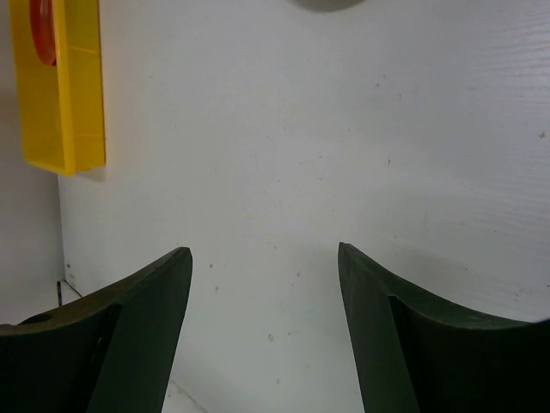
* **estimated depth of the spot at (180, 379):** 47.2 centimeters
* **bin position in the image:** (60, 95)
